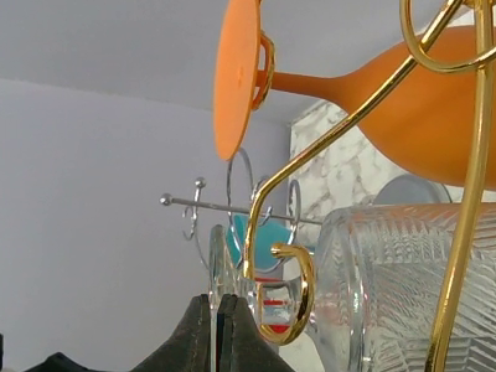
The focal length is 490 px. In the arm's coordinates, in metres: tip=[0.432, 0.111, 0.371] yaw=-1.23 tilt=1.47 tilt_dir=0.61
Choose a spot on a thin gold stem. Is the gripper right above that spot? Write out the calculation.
Thin gold stem: pixel (484, 5)
Spot straight below the gripper: (325, 314)
Error right in the picture ≈ 0.083 m
Error up in the picture ≈ 0.051 m
Picture right, in the arm's axes = (cos(yaw), sin(yaw)) = (cos(-1.23), sin(-1.23)) = (0.334, -0.942)
Picture up, in the arm's axes = (-sin(yaw), cos(yaw)) = (0.942, 0.334)
Move = error right × picture right + error up × picture up = 0.083 × (0.334, -0.942) + 0.051 × (0.942, 0.334) = (0.076, -0.061) m
Goal = tip + move = (0.432, 0.111) + (0.076, -0.061) = (0.508, 0.050) m
Length of the move = √(0.076² + (-0.061)²) = 0.097 m
Lined up (within 0.02 m)? 0.097 ≥ 0.02, so no
